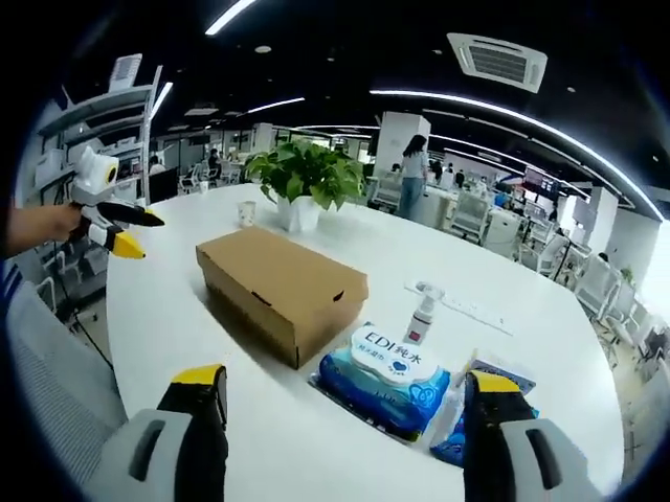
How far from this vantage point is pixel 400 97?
150.07 inches

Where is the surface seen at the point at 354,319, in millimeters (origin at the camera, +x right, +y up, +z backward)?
(14, -86, -370)

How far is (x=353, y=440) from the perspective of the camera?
0.630 ft

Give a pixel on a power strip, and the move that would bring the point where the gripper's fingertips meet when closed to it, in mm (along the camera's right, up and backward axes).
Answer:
(473, 307), offset (286, -36, -323)

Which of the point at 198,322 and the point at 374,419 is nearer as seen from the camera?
the point at 374,419

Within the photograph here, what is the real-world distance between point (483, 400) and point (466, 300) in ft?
1.53

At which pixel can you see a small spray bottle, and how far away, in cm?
[422,314], 27.0 cm

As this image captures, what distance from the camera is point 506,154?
4333mm

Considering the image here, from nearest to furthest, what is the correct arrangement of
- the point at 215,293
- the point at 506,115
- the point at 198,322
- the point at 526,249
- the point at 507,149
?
the point at 198,322 < the point at 215,293 < the point at 526,249 < the point at 506,115 < the point at 507,149

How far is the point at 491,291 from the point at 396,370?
483mm

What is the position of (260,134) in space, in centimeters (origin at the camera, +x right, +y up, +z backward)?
(-261.0, 408.1, -543.7)

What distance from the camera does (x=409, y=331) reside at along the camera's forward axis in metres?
0.29

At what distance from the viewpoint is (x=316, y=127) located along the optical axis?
18.038 feet

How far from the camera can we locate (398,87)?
3032 mm

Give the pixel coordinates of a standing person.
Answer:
(414, 173)

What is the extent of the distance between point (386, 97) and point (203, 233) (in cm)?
531.9

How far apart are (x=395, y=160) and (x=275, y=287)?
5669mm

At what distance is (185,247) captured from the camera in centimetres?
53.3

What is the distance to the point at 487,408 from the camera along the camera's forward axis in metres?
0.06
